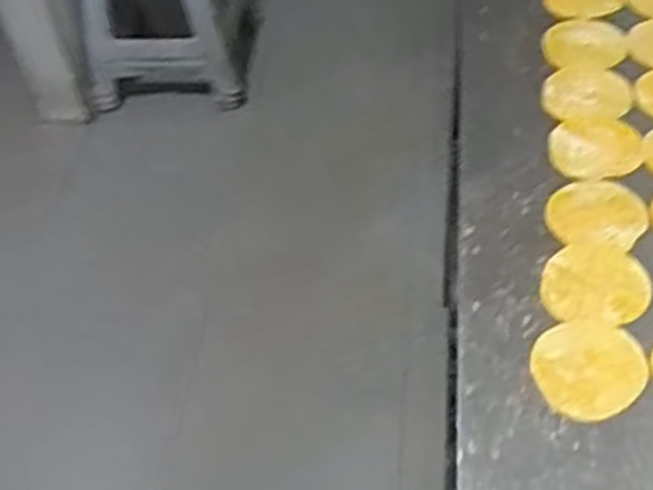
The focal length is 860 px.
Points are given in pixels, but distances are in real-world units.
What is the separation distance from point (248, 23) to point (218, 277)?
60.5 centimetres

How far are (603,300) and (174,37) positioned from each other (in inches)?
56.50

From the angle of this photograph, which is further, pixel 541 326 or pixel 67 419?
pixel 67 419

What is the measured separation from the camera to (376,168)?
1.925 metres

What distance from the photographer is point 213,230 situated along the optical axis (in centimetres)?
204.6

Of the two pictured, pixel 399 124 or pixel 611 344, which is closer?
pixel 611 344

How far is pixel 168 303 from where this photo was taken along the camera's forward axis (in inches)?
82.66

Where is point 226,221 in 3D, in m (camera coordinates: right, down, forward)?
(-0.241, -0.057, 2.051)

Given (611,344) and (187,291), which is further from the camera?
(187,291)

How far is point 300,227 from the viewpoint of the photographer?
6.617 feet

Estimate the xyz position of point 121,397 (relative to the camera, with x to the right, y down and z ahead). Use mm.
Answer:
(-520, 387, 2158)

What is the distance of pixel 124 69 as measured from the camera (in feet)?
6.540

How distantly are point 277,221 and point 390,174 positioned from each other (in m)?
0.297

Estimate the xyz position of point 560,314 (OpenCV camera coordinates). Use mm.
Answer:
(183, 54, 676)

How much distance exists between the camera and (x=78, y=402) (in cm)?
213.8

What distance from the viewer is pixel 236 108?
204.1cm

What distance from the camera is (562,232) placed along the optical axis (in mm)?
728

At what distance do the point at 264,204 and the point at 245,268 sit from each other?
0.162m

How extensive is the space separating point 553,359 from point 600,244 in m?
0.122

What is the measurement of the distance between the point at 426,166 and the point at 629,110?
3.424 feet

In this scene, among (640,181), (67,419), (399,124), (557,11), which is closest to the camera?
(640,181)

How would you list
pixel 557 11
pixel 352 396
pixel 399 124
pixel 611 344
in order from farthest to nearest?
pixel 399 124 > pixel 352 396 > pixel 557 11 > pixel 611 344

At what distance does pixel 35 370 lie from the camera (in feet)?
7.101
